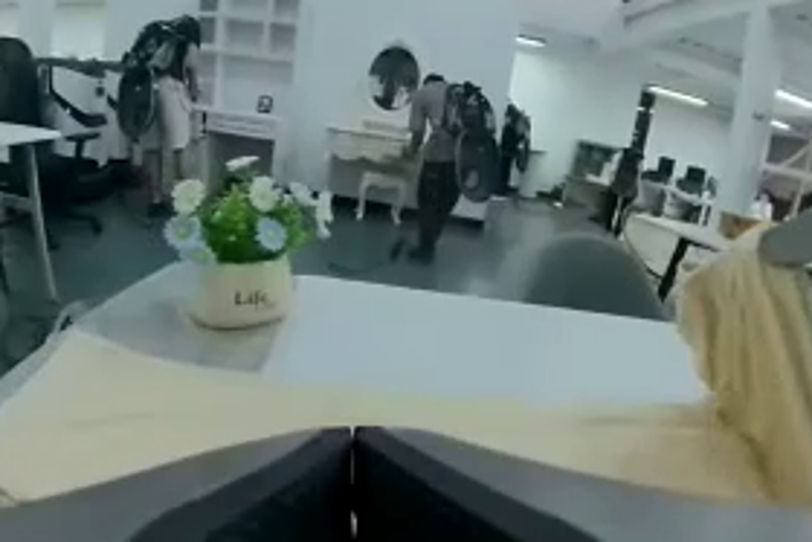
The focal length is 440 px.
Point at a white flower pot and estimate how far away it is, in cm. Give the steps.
Position in the image: (239, 297)
Endpoints: (198, 292), (291, 292)
Size in pixels = 291 - 198 = 93 px
Real size ≈ 11.1 cm
Distance from the camera = focal length · real size / size in pixels = 440 · 11.1 / 93 = 52.5 cm
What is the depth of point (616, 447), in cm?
35.2
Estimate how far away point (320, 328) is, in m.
0.530
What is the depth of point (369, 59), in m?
3.820
